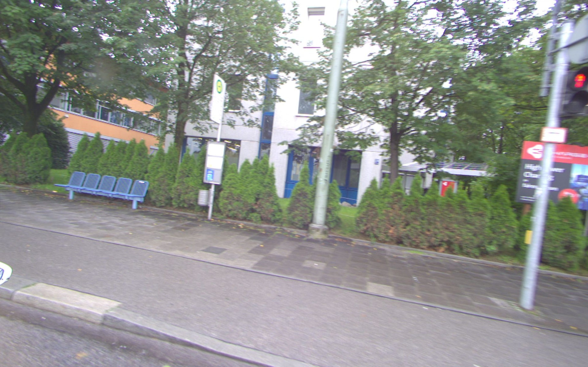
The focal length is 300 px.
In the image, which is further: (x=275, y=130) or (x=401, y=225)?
(x=275, y=130)

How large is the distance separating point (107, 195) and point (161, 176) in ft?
5.51

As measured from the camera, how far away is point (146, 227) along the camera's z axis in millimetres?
6577

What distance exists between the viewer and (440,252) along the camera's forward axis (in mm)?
6629

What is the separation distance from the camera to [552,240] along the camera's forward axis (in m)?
6.14

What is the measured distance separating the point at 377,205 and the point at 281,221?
2.48m

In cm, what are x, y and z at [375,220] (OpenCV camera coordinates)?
(183, 62, 690)

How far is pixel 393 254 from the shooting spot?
20.8ft

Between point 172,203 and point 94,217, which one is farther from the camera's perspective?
point 172,203

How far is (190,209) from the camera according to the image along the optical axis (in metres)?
8.35

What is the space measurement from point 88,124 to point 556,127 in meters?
31.3

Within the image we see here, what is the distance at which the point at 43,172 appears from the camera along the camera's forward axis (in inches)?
375

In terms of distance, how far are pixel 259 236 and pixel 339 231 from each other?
2022 mm

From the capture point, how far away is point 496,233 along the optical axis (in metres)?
6.38

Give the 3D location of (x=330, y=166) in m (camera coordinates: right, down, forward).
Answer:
(0.81, -0.56, 7.03)

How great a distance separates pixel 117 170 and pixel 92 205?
1.14 meters

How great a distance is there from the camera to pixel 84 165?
881 centimetres

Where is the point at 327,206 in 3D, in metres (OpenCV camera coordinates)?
(0.77, 0.35, 7.23)

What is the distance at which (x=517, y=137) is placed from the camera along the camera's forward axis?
9478mm

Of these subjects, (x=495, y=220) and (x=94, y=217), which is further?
(x=94, y=217)

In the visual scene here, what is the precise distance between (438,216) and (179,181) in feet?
21.1

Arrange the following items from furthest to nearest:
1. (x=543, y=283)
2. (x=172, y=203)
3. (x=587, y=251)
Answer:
(x=172, y=203) > (x=587, y=251) > (x=543, y=283)

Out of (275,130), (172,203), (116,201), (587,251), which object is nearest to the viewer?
(587,251)
